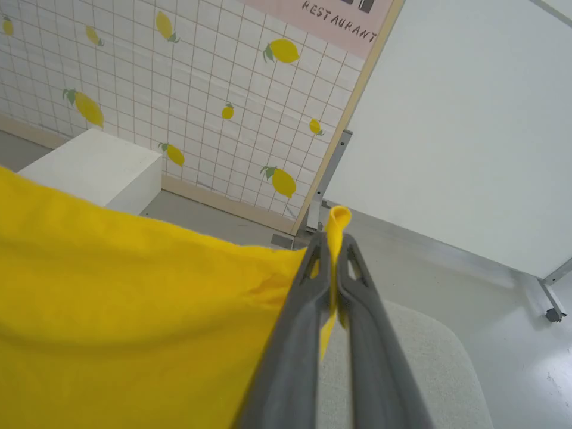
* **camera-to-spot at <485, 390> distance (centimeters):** 82.4
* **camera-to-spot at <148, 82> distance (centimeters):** 82.3
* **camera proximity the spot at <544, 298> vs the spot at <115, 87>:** spot at <115, 87>
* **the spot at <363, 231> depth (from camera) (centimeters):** 123.3
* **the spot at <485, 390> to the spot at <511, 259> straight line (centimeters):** 62.9
